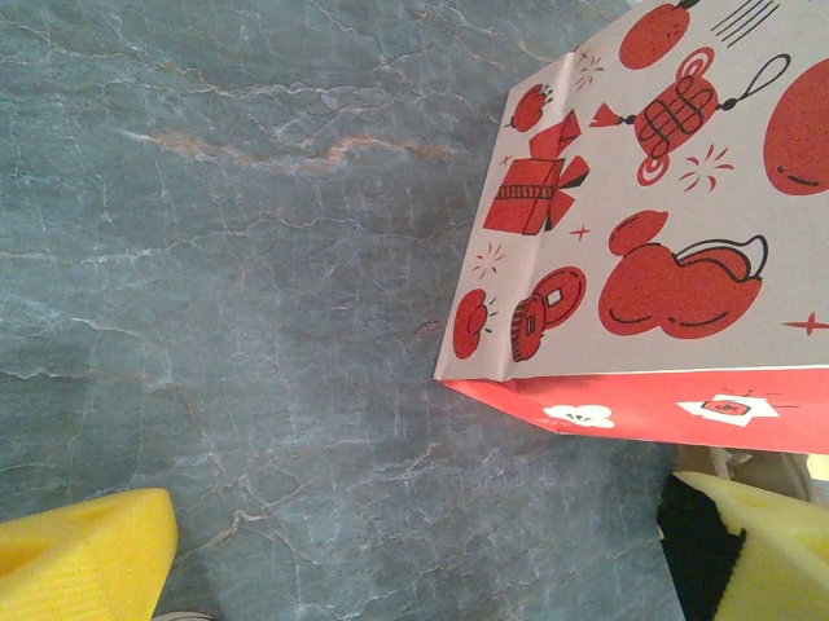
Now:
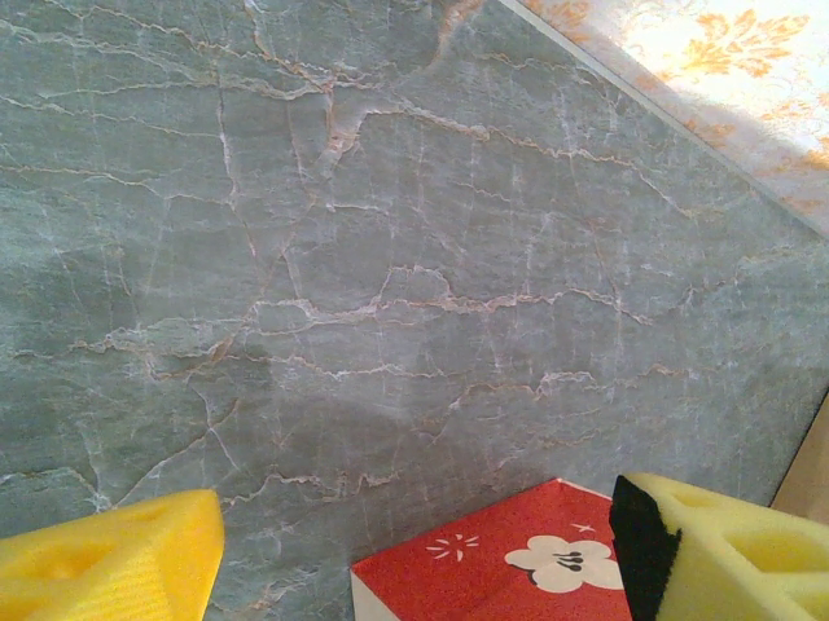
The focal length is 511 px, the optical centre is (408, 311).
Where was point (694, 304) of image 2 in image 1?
hidden
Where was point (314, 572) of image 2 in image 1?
[467, 150]
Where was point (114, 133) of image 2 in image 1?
out of view
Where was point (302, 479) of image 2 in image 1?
[461, 98]
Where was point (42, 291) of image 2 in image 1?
out of view
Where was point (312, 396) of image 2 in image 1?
[464, 60]
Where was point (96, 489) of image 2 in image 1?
[381, 53]
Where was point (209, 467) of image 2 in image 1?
[423, 69]
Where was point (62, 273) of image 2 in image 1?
out of view
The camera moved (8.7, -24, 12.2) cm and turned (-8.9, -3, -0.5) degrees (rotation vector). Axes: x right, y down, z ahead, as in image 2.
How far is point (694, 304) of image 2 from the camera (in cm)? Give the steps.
Match in image 1: hidden, so can't triangulate
Estimated depth ≈ 30.0 cm
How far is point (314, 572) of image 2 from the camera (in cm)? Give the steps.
Match in image 1: (467, 150)
Lens distortion: small
Without the rotation = (467, 150) rotated by (8.9, 3, 0.5) degrees = (501, 56)
Shift in y = 56 − 572 = -516 px
Pixels from centre = 56 − 311 = -255 px
Depth = (focal length × move down − pixels from centre × move ahead) / shift = (511 × (-24) − (-255) × 12.2) / (-516) = (-12264 − (-3111)) / (-516) = -9153 / (-516) = 17.7 cm
